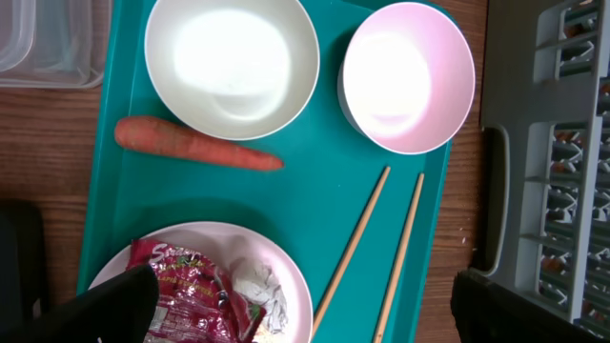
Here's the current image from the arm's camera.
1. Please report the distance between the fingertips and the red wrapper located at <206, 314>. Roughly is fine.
19 cm
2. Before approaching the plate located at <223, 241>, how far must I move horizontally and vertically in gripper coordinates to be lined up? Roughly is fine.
left 7 cm, then down 9 cm
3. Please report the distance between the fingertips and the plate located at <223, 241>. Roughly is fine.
18 cm
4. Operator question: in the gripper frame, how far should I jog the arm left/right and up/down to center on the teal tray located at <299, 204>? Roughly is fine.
left 1 cm, then down 8 cm
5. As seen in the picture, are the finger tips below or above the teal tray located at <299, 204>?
below
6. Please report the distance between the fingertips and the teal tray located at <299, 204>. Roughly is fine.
19 cm
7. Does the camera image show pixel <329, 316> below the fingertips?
yes
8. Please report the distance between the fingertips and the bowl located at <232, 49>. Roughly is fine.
21 cm
